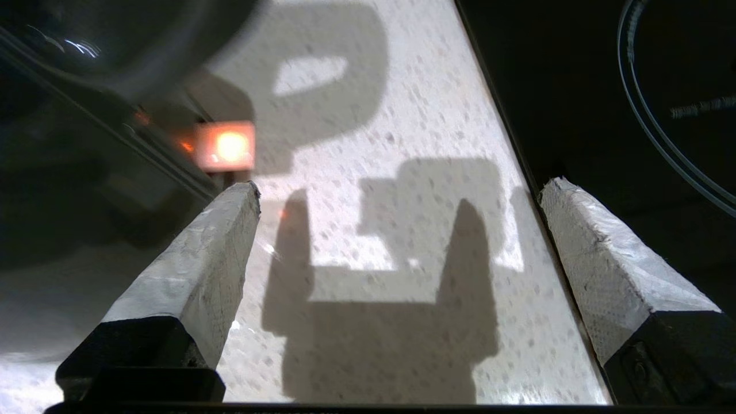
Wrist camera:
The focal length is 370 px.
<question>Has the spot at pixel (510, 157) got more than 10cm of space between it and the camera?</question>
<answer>Yep</answer>
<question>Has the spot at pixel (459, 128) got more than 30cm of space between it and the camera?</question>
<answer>Nope</answer>
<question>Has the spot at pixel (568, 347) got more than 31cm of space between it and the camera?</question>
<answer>Nope</answer>
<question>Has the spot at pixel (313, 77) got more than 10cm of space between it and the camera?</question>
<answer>Yep</answer>
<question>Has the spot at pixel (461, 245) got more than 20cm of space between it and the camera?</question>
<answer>Nope</answer>
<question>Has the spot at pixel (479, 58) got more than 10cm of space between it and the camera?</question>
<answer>Yep</answer>
